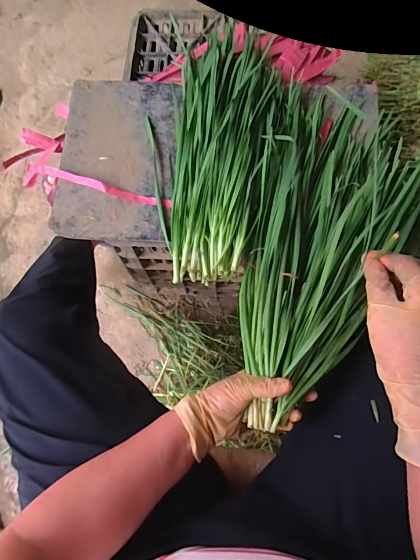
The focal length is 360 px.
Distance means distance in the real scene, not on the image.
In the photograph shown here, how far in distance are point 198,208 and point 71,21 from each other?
970 millimetres

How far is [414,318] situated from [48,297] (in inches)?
16.31

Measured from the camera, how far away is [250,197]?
47.0cm

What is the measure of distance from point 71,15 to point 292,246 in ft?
3.568

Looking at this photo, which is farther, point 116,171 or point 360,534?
point 116,171

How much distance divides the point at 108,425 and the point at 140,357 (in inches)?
12.74

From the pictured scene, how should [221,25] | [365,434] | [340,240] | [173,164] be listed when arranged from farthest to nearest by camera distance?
1. [221,25]
2. [173,164]
3. [340,240]
4. [365,434]

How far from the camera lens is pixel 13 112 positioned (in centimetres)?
96.6

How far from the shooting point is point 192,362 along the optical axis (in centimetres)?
71.1

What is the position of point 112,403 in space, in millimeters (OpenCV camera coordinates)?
(-116, 146, 425)

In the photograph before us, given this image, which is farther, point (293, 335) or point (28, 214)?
point (28, 214)

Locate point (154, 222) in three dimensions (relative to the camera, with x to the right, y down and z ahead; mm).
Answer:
(-77, -79, 497)

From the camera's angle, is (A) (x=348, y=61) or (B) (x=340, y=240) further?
(A) (x=348, y=61)

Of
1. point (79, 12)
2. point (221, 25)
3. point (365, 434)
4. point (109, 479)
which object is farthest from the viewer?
point (79, 12)

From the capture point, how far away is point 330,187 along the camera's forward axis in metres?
0.482

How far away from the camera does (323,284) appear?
1.412ft

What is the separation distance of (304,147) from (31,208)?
674mm

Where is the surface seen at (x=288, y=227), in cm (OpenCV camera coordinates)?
(9.9, -6.7, 45.5)

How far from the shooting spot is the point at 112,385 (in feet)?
1.428

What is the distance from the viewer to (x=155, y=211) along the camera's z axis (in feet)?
1.642

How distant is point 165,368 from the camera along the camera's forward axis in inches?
28.43

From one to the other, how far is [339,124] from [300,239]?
0.669 ft

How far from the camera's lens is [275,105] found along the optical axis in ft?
1.710
